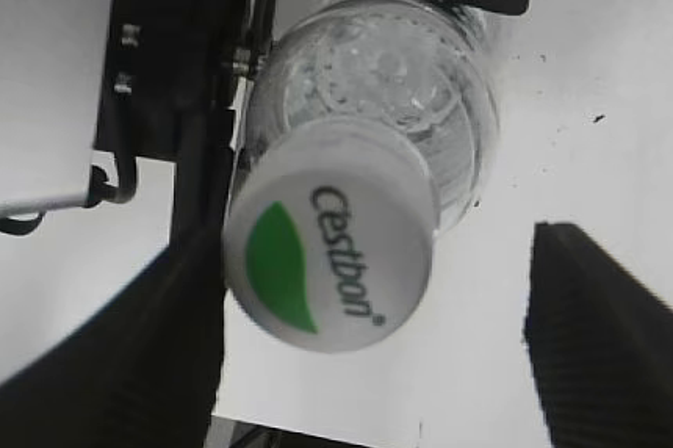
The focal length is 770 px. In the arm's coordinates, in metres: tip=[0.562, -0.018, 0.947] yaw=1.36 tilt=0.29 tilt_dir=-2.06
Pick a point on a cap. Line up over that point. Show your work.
Cap: at (331, 252)
Going straight down, the gripper lands at: (378, 282)
Offset right in the image ~ -0.006 m
Offset up in the image ~ 0.009 m
Image right, in the arm's axes = (cos(yaw), sin(yaw)) = (cos(1.36), sin(1.36)) = (0.209, 0.978)
Image up, in the arm's axes = (-sin(yaw), cos(yaw)) = (-0.978, 0.209)
Move = offset right * image right + offset up * image up = -0.006 * (0.209, 0.978) + 0.009 * (-0.978, 0.209) = (-0.010, -0.004) m
New position = tip + move = (0.562, -0.018) + (-0.010, -0.004) = (0.552, -0.022) m
Length of the move = sqrt((-0.010)**2 + (-0.004)**2) = 0.011 m
Lined up to begin with (within 0.02 m)? 0.011 < 0.02, so yes
